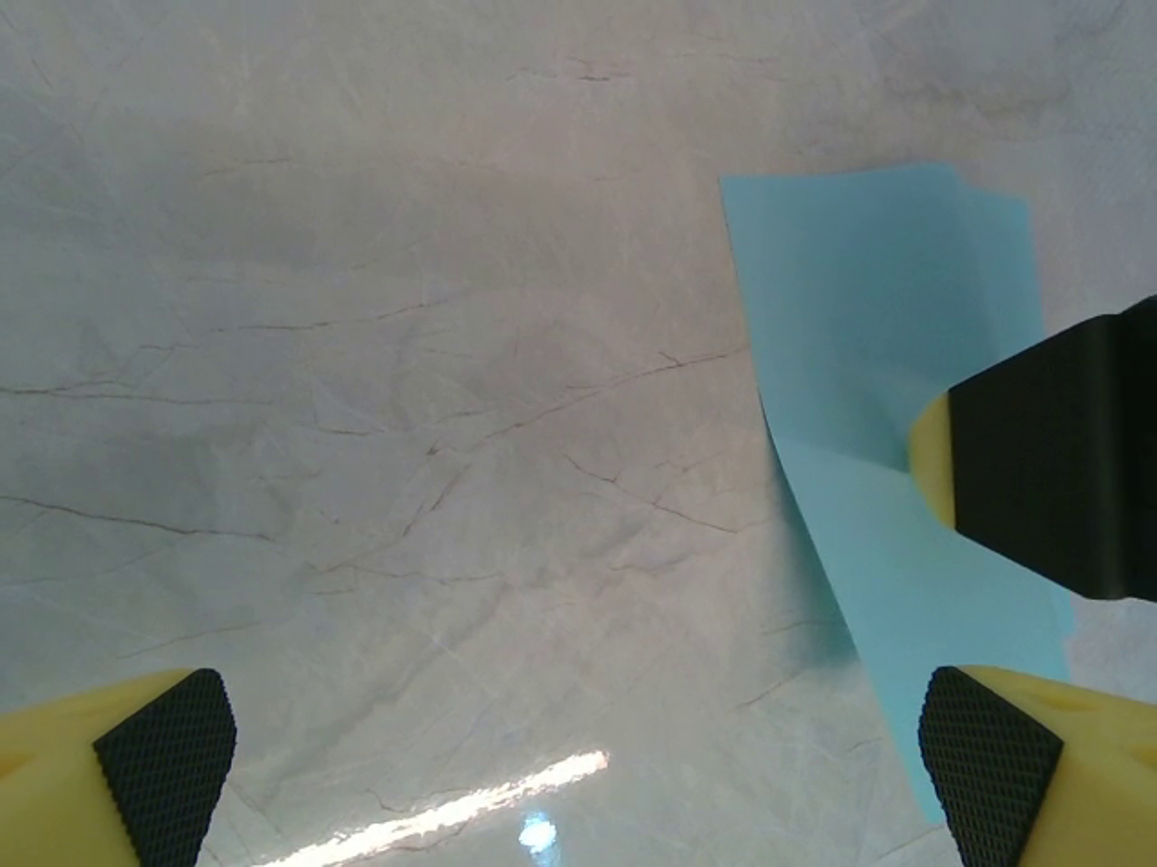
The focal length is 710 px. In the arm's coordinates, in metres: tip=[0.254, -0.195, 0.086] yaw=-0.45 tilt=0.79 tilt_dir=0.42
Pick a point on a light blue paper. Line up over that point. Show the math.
Light blue paper: pixel (890, 280)
Going straight down, the gripper lands at: (391, 635)
Gap right in the picture: about 0.178 m
Gap up in the picture: about 0.108 m
Picture right, in the arm's axes = (cos(yaw), sin(yaw)) = (cos(-0.45), sin(-0.45)) = (0.900, -0.435)
Picture up, in the arm's axes = (-sin(yaw), cos(yaw)) = (0.435, 0.900)
Move = gap right * picture right + gap up * picture up = 0.178 * (0.900, -0.435) + 0.108 * (0.435, 0.900) = (0.207, 0.020) m
Target = tip + move = (0.254, -0.195) + (0.207, 0.020) = (0.461, -0.175) m
Length of the move = sqrt(0.207^2 + 0.020^2) = 0.208 m
Lined up to begin with (within 0.02 m)? 0.208 >= 0.02, so no
